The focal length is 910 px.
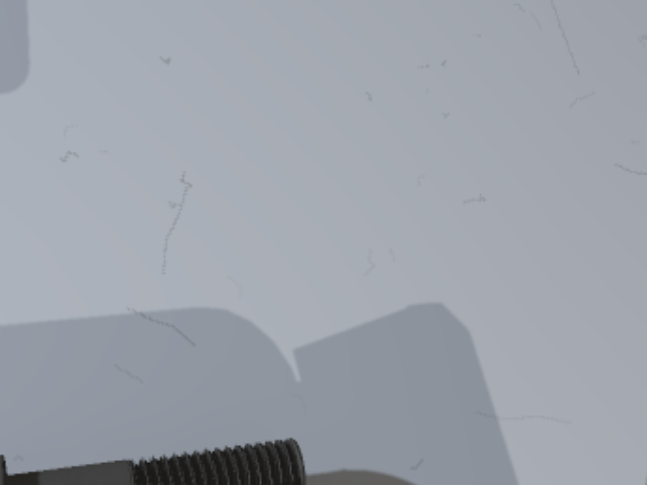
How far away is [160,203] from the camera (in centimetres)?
16.4

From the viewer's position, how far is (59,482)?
123 millimetres

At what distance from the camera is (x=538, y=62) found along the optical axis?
0.203 m

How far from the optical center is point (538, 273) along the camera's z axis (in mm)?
175

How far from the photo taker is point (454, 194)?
0.180 metres

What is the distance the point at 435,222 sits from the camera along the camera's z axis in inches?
6.91

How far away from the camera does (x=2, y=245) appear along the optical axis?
0.499ft

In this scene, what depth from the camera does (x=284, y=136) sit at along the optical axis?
178 mm

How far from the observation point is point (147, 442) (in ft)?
0.462
